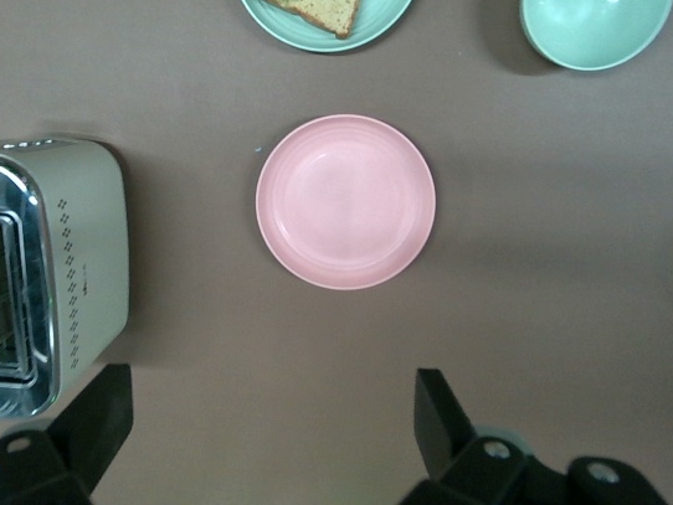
Q1. Would the pale pink plate at 345,191 be to the right of the fingers in this picture?
A1. yes

Q2. Hey, the gripper's getting a bit close to the toaster — which way should it scoot sideways to back off?
A2. right

Q3. Would the fingertips overshoot the level of the pale pink plate at 345,191 were the gripper moved 200 mm forward along its axis?
A3. no

